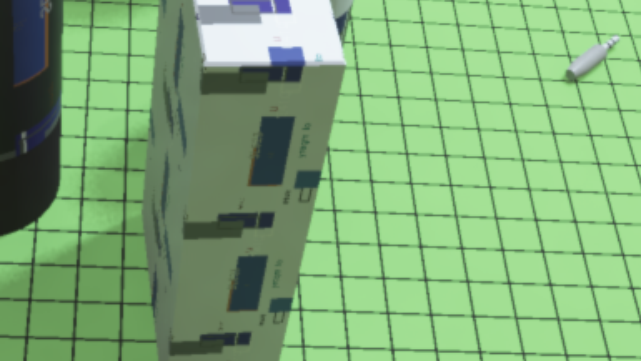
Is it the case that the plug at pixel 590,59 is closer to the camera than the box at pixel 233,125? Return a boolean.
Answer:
False
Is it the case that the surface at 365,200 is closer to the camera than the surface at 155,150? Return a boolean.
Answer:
False
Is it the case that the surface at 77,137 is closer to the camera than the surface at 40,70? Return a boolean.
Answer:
False
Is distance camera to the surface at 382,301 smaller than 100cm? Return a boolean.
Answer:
True
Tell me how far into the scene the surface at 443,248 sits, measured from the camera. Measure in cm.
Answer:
52.4
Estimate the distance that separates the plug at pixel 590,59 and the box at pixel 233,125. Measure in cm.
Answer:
27.7
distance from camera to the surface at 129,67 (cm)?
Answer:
56.4
